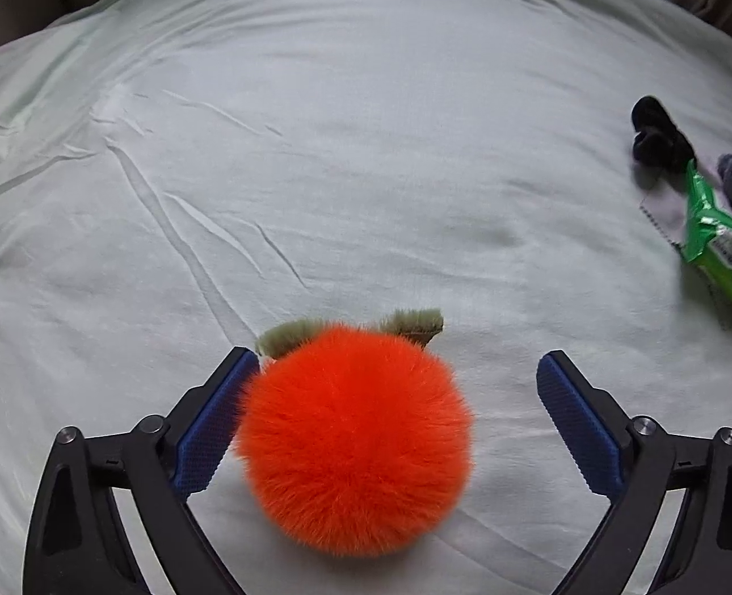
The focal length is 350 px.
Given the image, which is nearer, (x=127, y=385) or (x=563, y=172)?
(x=127, y=385)

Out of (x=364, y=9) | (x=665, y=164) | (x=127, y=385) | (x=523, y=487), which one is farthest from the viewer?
(x=364, y=9)

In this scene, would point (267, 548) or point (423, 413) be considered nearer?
point (423, 413)

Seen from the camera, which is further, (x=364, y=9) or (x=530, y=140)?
(x=364, y=9)

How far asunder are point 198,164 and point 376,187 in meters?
0.112

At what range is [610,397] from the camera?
0.075 m

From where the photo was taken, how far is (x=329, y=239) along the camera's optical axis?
0.165m

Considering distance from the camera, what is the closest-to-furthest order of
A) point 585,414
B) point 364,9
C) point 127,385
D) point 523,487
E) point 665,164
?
point 585,414, point 523,487, point 127,385, point 665,164, point 364,9

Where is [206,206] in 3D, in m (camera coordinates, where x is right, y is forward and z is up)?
(-0.089, 0.174, 0.048)

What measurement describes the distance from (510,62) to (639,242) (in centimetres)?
16.7

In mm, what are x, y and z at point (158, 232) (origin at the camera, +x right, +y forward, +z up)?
(-120, 171, 34)

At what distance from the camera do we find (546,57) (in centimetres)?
20.9

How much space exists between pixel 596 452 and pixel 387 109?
204 mm

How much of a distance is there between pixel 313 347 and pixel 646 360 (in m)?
0.161

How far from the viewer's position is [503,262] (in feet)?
0.516

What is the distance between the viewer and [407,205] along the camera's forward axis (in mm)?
169

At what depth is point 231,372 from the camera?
3.89 inches

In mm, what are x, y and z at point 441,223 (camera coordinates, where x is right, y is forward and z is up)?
(37, 165, 36)

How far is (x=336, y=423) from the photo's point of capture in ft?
0.260

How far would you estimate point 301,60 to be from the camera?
212 millimetres

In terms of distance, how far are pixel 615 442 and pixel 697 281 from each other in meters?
0.171

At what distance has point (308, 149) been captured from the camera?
0.602ft

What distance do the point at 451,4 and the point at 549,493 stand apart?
398mm
